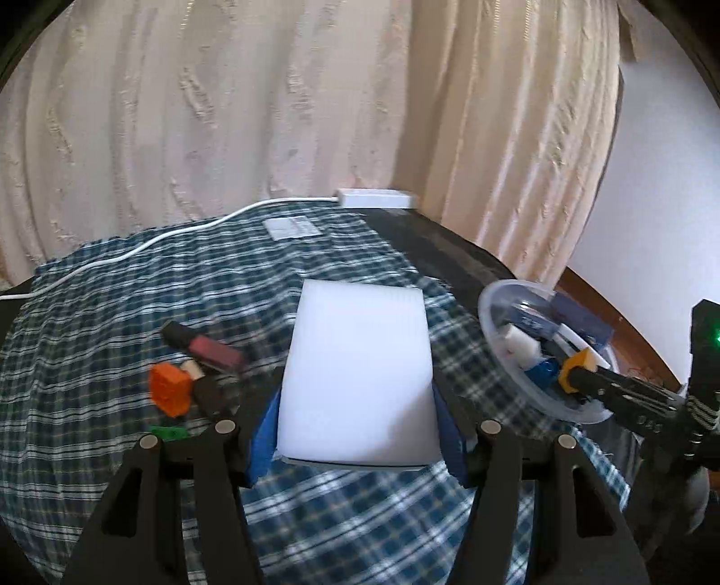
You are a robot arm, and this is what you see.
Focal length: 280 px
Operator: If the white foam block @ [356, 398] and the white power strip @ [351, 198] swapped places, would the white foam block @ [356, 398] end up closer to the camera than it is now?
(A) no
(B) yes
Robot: (A) no
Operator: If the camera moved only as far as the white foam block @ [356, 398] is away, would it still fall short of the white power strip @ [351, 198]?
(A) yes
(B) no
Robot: (A) yes
